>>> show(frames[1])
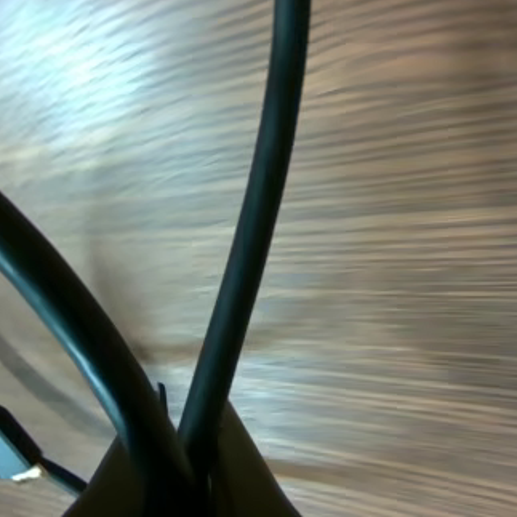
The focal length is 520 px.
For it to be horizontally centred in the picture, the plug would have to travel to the right.
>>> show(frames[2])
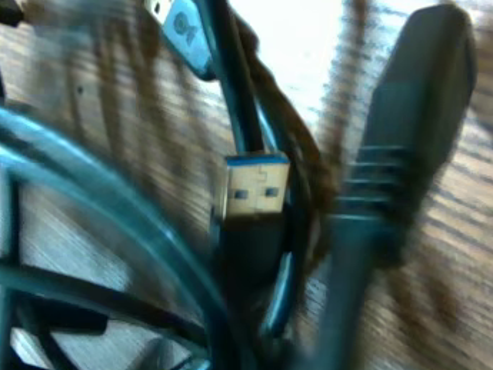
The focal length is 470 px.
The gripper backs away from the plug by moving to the right.
